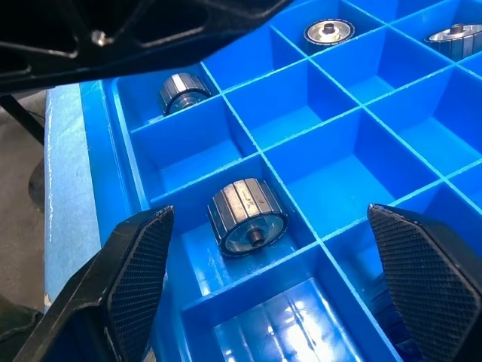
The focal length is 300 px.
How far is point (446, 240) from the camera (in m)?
0.069
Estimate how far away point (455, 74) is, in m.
0.154
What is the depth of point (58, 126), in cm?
24.7
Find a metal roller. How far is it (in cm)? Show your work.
Location: (248, 219)
Edge pixels: (213, 229), (280, 202)
Size in the image = sqrt((280 - 213)^2 + (229 - 202)^2) = 72 px
Actual size: about 3.2 cm
Distance from the camera = focal length * actual size / size in the image = 300 * 3.2 / 72 = 13.3 cm
